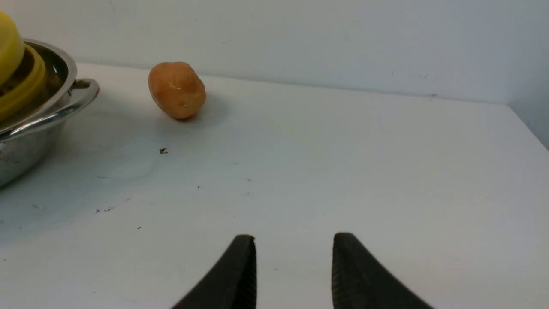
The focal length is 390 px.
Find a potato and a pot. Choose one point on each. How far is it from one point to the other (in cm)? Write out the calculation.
Potato: at (177, 89), depth ≈ 43.4 cm
Pot: at (51, 116), depth ≈ 31.5 cm
Gap across the image ≈ 8.2 cm
Depth gap = 43.4 − 31.5 = 11.9 cm
Distance = √(gap across the image² + depth gap²) = √(8.2² + 11.9²) = 14.5 cm
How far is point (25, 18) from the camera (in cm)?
56.6
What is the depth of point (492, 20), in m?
0.502
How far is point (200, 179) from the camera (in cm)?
38.3
